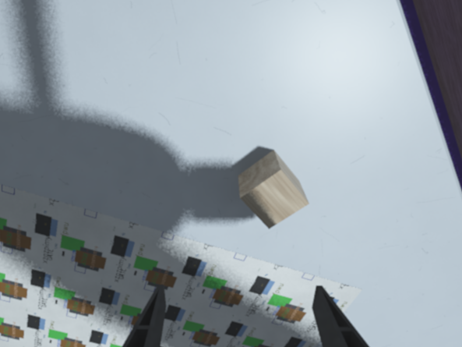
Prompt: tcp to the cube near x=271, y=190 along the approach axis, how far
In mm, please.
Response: Approx. 39 millimeters.

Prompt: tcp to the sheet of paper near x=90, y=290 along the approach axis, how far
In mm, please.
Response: Approx. 68 millimeters.

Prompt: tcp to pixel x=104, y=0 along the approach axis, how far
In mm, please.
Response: Approx. 63 millimeters.

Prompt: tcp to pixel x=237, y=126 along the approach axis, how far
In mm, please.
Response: Approx. 64 millimeters.

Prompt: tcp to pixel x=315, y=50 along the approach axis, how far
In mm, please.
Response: Approx. 62 millimeters.

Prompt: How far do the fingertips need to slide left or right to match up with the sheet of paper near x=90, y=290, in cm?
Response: Left by 10.2 centimeters.

